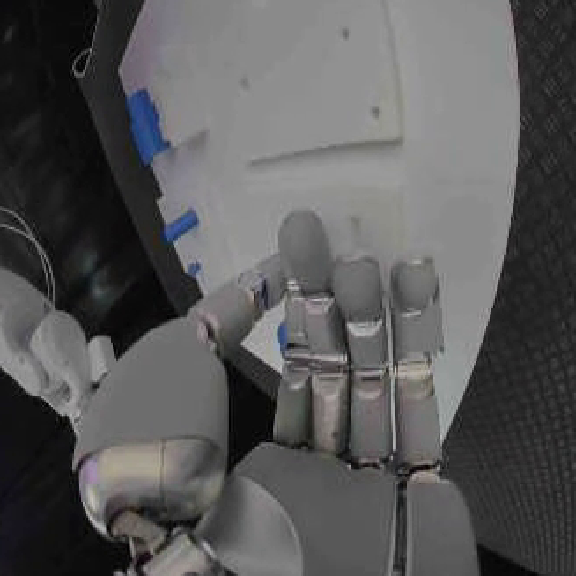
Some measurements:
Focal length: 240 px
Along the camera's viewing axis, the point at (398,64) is 8 centimeters out.
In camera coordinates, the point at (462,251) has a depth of 10 centimeters.
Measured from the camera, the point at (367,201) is 11 centimeters away.
